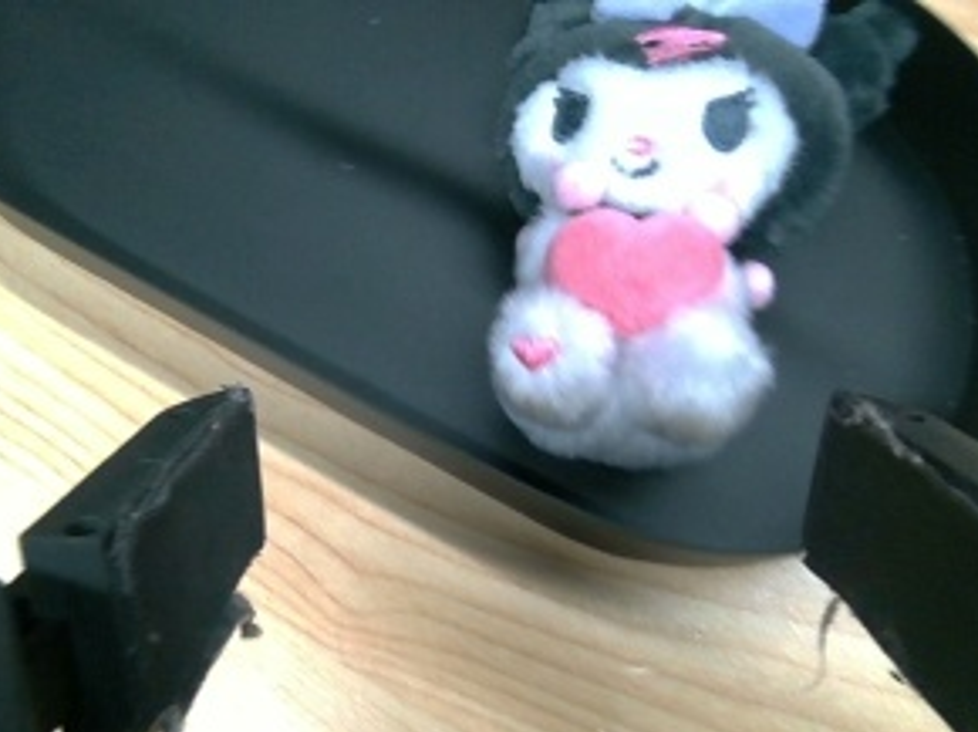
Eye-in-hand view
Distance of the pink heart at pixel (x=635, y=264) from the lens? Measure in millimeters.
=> 129 millimeters.
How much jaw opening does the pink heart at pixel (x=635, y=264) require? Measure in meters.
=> 0.030 meters.
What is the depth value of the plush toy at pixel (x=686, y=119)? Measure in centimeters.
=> 14.2 centimeters.
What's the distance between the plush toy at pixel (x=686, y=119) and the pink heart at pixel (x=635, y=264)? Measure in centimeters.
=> 3.6 centimeters.
